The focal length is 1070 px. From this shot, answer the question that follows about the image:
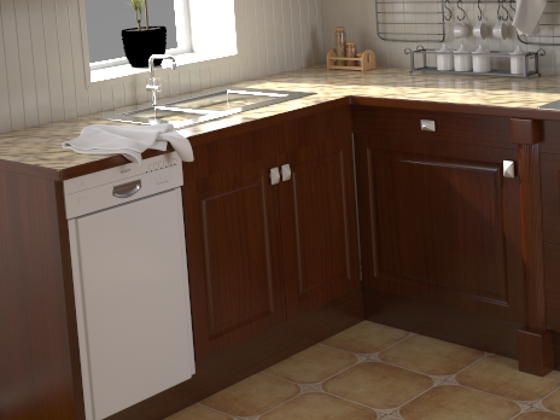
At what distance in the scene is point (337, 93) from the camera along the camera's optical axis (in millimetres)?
3643

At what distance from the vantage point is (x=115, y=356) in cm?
299

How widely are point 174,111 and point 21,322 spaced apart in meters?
0.89

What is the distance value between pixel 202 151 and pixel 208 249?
0.30 metres

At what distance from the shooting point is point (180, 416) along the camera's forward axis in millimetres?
3207

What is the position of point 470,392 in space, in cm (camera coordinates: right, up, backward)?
(55, -52, -329)

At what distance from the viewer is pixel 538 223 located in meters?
3.28

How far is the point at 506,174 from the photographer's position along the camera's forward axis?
330cm

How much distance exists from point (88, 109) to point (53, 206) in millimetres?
822

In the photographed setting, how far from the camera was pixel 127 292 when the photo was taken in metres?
2.99

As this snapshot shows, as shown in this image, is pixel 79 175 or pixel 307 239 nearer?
pixel 79 175

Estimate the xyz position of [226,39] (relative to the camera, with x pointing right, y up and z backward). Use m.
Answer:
(-0.20, 0.65, -4.05)

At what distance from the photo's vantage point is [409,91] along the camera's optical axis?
11.8 ft

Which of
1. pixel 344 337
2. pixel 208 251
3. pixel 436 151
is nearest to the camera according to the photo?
pixel 208 251

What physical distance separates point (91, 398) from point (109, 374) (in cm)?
8

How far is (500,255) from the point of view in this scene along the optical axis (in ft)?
11.2

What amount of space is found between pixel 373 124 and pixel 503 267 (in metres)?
0.61

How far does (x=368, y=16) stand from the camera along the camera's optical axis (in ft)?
13.9

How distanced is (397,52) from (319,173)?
852mm

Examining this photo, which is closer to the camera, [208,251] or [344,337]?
[208,251]

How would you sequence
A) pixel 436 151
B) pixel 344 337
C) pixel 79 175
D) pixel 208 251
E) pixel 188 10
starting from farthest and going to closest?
pixel 188 10 → pixel 344 337 → pixel 436 151 → pixel 208 251 → pixel 79 175

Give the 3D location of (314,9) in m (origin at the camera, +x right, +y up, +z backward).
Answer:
(0.14, 0.82, -4.34)

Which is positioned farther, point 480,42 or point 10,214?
point 480,42
